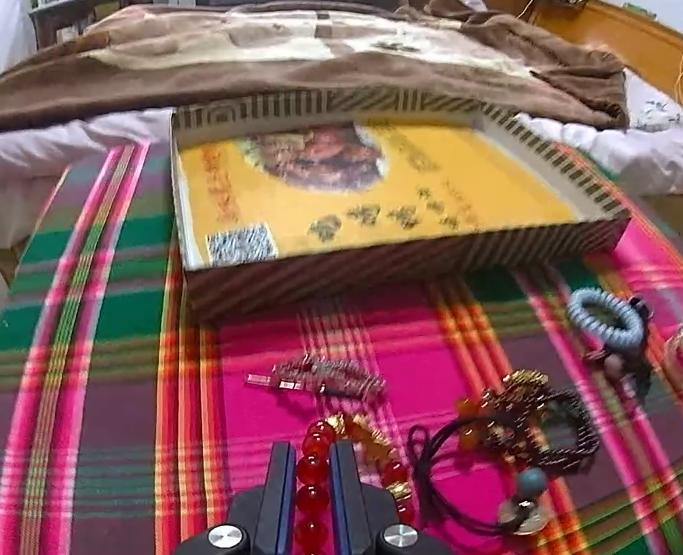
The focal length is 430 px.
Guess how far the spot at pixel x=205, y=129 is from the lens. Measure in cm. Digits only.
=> 35.5
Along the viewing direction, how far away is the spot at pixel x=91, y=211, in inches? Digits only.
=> 10.9
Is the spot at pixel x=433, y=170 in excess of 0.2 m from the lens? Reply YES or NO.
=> YES
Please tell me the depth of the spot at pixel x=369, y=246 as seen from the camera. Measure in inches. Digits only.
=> 8.1
